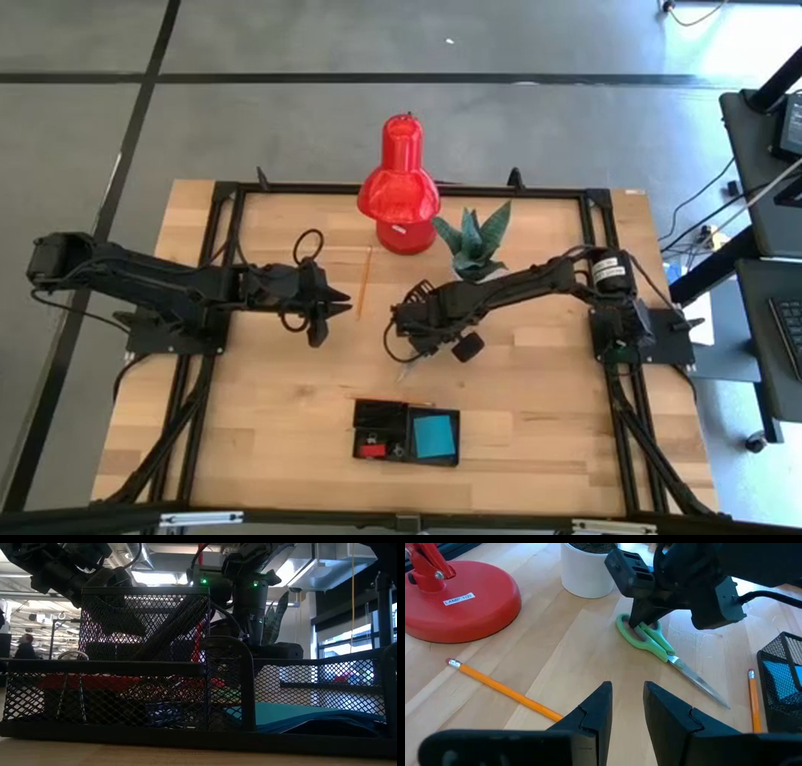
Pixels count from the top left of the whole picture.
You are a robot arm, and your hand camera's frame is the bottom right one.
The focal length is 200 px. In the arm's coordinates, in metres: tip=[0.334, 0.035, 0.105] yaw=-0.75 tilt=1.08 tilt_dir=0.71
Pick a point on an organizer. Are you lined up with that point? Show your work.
Organizer: at (783, 679)
Going straight down, the gripper lands at: (591, 752)
Gap right in the image: about 0.237 m
Gap up in the image: about 0.087 m
Image right, in the arm's axes = (cos(yaw), sin(yaw)) = (cos(-0.75), sin(-0.75)) = (0.732, -0.682)
Image up, in the arm's axes = (-sin(yaw), cos(yaw)) = (0.682, 0.732)
Move = gap right * image right + gap up * image up = 0.237 * (0.732, -0.682) + 0.087 * (0.682, 0.732) = (0.233, -0.098) m
New position = tip + move = (0.334, 0.035) + (0.233, -0.098) = (0.567, -0.063) m
Length of the move = sqrt(0.233^2 + (-0.098)^2) = 0.253 m
Lined up (within 0.02 m)? 0.253 >= 0.02, so no
